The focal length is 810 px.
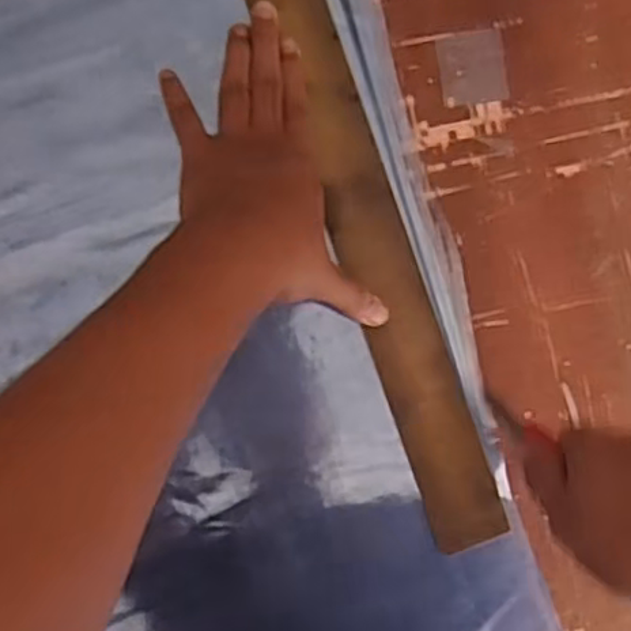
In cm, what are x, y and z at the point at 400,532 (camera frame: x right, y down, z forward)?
(5.5, 13.9, 51.1)

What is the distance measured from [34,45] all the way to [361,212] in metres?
0.216

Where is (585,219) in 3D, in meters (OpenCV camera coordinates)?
(0.181, -0.064, 0.533)

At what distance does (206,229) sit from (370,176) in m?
0.166

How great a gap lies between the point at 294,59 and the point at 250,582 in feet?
1.085

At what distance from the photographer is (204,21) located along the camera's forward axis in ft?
1.636

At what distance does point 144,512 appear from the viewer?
0.982 feet

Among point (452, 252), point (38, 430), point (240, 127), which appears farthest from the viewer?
point (452, 252)

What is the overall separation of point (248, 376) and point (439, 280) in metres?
0.136

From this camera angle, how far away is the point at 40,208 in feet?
1.627

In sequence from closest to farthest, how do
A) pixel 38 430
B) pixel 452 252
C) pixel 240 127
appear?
pixel 38 430
pixel 240 127
pixel 452 252

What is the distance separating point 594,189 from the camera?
1.751 ft

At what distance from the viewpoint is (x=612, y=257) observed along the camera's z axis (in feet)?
1.750

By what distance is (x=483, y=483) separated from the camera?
510 millimetres

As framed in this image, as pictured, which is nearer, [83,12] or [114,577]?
[114,577]

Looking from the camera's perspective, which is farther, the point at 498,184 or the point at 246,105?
the point at 498,184

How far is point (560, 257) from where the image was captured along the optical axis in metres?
0.529

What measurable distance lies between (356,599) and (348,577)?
1.5 cm

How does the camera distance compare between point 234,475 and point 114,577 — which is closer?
point 114,577

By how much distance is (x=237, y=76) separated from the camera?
18.98 inches

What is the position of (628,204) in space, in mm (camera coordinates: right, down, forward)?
(212, -75, 535)

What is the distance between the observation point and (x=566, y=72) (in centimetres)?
53.2
